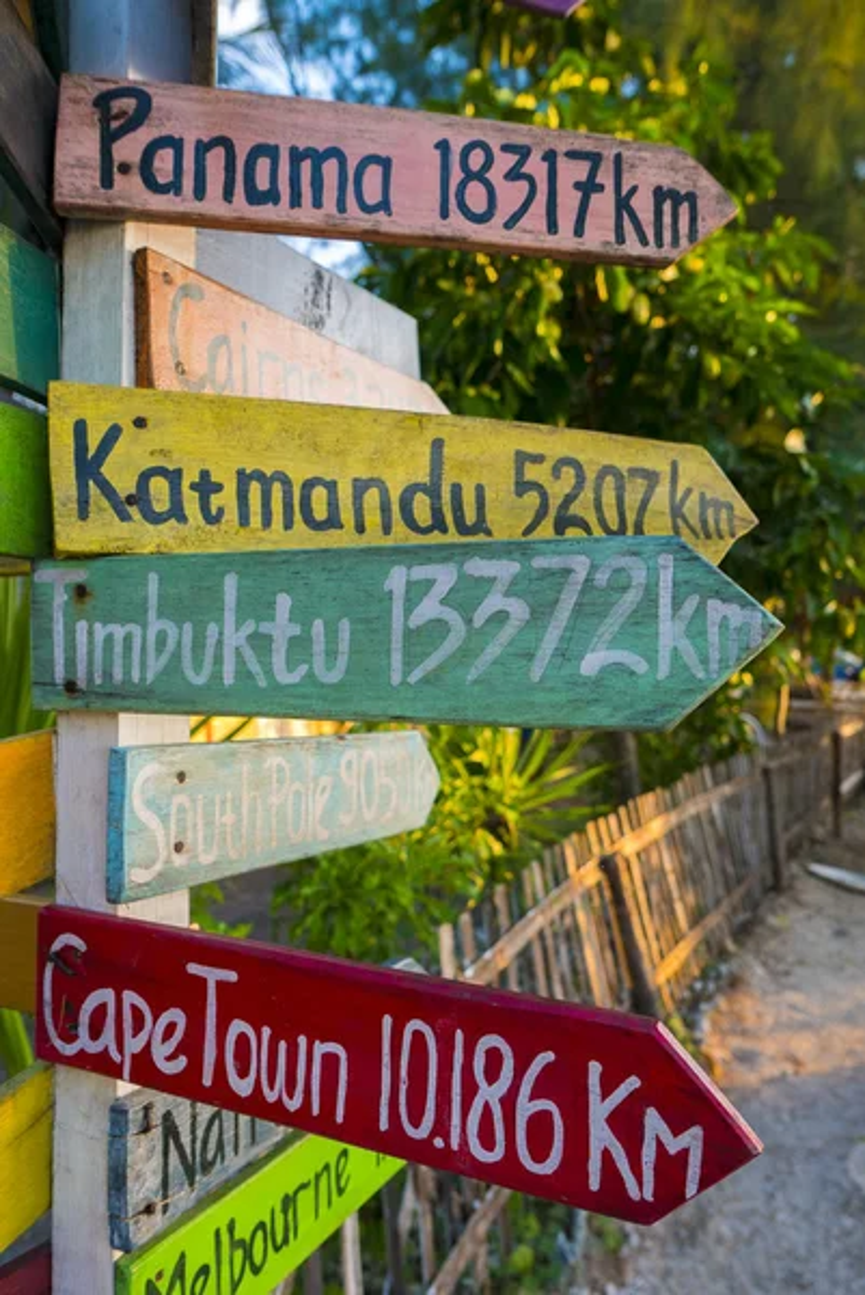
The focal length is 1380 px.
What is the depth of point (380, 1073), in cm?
101.7
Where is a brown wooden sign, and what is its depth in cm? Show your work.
Pixel: (372, 173)
Endpoints: (61, 141), (734, 212)
Apparent size = sqrt((734 - 61)**2 + (212 - 141)**2) = 677 px
Physical size ~ 56.1 cm
Depth = focal length * physical size / apparent size = 1380 * 56.1 / 677 = 114.4 cm
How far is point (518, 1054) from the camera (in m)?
0.976
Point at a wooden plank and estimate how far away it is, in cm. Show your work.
Pixel: (389, 635)
Endpoints: (33, 635), (777, 629)
Apparent size = sqrt((777 - 33)**2 + (635 - 629)**2) = 744 px
Physical size ~ 54.6 cm
Depth = focal length * physical size / apparent size = 1380 * 54.6 / 744 = 101.3 cm
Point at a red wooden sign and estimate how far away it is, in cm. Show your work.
Pixel: (393, 1062)
Endpoints: (44, 972), (756, 1153)
Apparent size = sqrt((756 - 44)**2 + (1153 - 972)**2) = 735 px
Physical size ~ 53.7 cm
Depth = focal length * physical size / apparent size = 1380 * 53.7 / 735 = 100.8 cm
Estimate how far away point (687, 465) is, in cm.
112.0
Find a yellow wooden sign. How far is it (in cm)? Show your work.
Pixel: (354, 480)
Endpoints: (57, 467), (736, 493)
Apparent size = sqrt((736 - 57)**2 + (493 - 467)**2) = 679 px
Physical size ~ 54.6 cm
Depth = focal length * physical size / apparent size = 1380 * 54.6 / 679 = 111.0 cm
